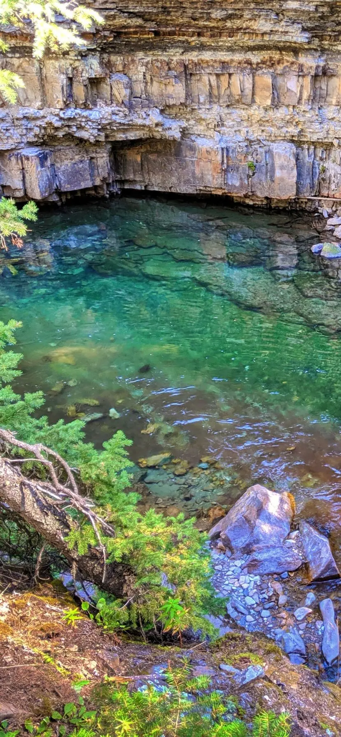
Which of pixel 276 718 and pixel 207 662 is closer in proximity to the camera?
pixel 276 718

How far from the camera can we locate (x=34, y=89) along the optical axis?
46.7ft

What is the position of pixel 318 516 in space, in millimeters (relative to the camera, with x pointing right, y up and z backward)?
(1757, -1766, -6168)

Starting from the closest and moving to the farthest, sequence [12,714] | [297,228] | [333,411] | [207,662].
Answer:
[12,714] < [207,662] < [333,411] < [297,228]

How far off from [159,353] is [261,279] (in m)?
3.56

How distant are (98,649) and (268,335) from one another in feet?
24.8

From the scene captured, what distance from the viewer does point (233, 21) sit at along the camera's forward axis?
13.1 meters

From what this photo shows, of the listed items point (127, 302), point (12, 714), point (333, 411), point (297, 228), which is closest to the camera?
point (12, 714)

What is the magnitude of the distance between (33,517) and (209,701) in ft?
5.26

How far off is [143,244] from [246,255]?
2.79 m

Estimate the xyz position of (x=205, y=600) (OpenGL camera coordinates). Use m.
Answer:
(0.31, -2.10, -4.69)

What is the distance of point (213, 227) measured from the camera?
1476cm

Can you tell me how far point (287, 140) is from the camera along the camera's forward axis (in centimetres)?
1481

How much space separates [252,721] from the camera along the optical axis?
319cm

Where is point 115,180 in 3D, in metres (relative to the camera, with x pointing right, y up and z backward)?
(-1.79, 6.18, -17.00)

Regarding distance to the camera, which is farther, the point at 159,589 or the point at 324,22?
the point at 324,22

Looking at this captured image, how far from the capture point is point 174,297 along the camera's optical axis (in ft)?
38.6

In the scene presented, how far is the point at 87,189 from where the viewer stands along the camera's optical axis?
54.7 feet

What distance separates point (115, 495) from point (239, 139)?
45.2ft

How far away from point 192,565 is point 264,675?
36.4 inches

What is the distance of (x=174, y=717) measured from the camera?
2.94 m

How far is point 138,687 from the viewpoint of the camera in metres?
3.25

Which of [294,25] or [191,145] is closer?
[294,25]
